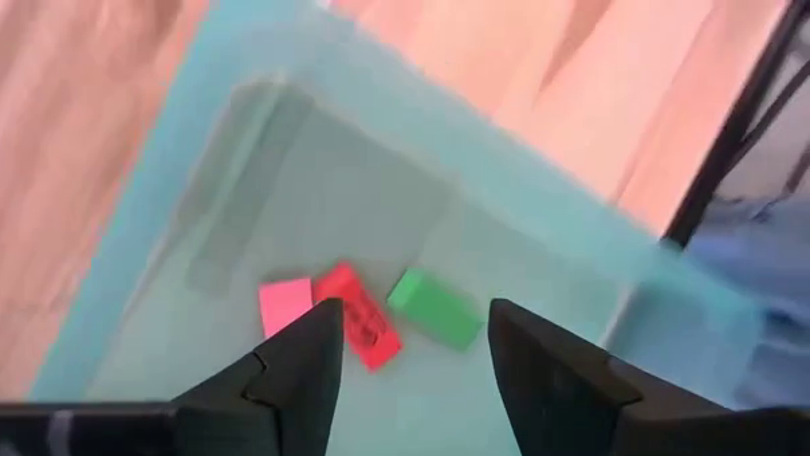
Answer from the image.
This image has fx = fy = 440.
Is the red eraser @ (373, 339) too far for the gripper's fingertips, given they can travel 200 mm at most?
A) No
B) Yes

A

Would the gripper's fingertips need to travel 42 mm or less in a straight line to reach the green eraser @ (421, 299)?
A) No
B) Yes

A

